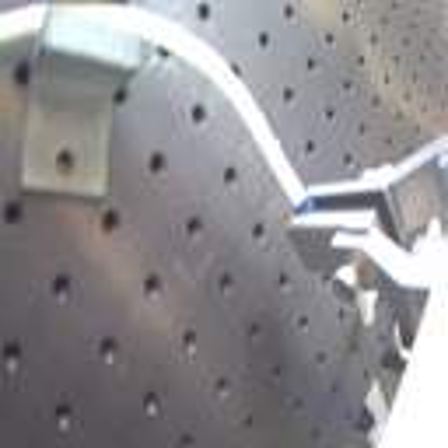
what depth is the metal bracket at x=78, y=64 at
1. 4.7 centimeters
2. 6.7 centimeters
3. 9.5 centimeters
3.

